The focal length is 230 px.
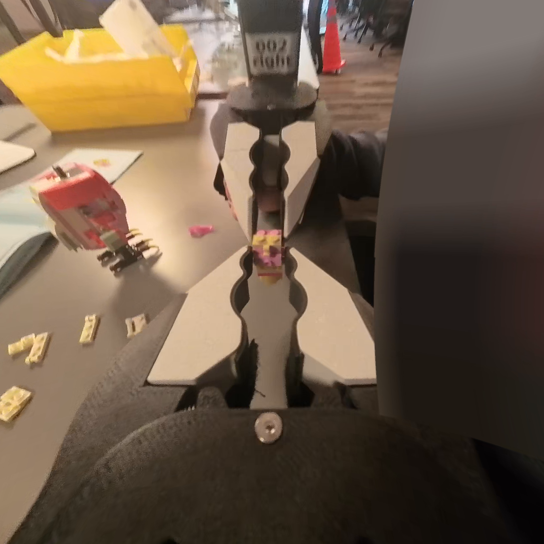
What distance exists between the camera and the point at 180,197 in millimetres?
300

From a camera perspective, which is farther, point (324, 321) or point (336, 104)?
point (336, 104)

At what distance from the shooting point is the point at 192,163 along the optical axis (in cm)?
35.2

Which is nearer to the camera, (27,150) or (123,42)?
(27,150)

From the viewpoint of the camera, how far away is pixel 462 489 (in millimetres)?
43

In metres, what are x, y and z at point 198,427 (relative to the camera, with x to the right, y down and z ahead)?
(-0.016, 0.034, 0.050)

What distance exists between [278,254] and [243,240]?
12.4 centimetres

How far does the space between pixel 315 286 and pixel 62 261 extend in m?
0.271

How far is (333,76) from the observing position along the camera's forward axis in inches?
112.74

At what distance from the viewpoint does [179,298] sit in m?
0.093

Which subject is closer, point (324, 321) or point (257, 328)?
point (324, 321)

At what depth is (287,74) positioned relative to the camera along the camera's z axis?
194 mm

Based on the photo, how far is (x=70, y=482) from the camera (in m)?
0.045

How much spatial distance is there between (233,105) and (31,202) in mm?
286

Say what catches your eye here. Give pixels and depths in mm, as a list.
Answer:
- red brick creature (85,212): 181 mm
- yellow bin (103,88): 391 mm

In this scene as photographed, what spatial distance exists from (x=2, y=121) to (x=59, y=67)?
0.266 metres

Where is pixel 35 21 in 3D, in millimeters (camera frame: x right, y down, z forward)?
(-3696, -3922, 3572)

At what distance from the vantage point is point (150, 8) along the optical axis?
5.004ft
